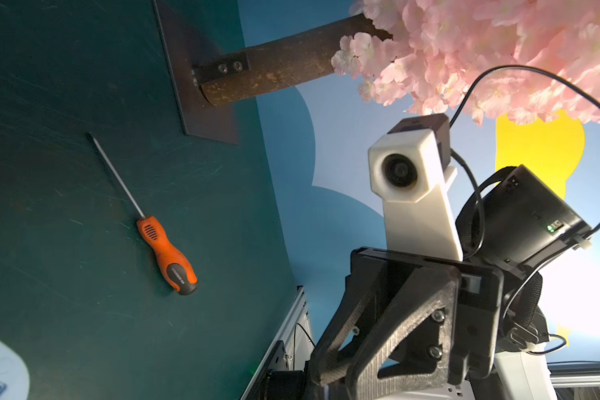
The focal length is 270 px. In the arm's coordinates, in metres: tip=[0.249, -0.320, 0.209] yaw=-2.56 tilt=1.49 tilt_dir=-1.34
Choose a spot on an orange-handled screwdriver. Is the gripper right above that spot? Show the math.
Orange-handled screwdriver: at (166, 252)
Going straight down, the gripper lands: left of the picture
Gap right in the picture ≈ 0.060 m
Gap up in the picture ≈ 0.137 m
Picture right, in the arm's axes = (cos(yaw), sin(yaw)) = (cos(-2.56), sin(-2.56)) = (-0.836, -0.549)
Picture up, in the arm's axes = (-sin(yaw), cos(yaw)) = (0.549, -0.836)
Move = gap right × picture right + gap up × picture up = 0.060 × (-0.836, -0.549) + 0.137 × (0.549, -0.836) = (0.025, -0.147) m
Goal = tip + move = (0.249, -0.320) + (0.025, -0.147) = (0.274, -0.467) m
Length of the move = √(0.025² + (-0.147)²) = 0.149 m
Lined up (within 0.02 m)? 0.149 ≥ 0.02, so no
